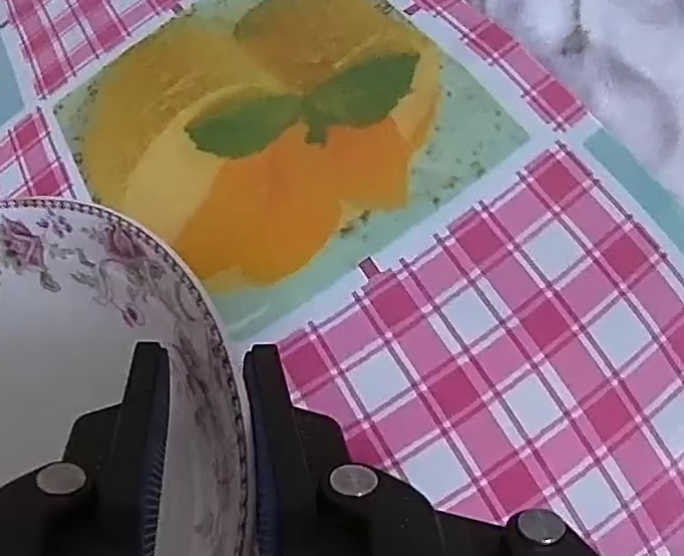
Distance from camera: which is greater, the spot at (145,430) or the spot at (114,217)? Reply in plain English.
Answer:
I think the spot at (114,217).
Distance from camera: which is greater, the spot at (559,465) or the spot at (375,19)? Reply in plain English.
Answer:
I think the spot at (375,19).
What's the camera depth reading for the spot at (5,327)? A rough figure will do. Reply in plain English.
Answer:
16 centimeters from the camera.
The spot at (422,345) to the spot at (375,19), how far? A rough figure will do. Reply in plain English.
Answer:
Straight line: 10 centimeters.
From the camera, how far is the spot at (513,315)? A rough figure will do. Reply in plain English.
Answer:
It's 14 centimeters away.
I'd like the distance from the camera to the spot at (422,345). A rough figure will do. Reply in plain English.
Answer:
That's 15 centimeters.
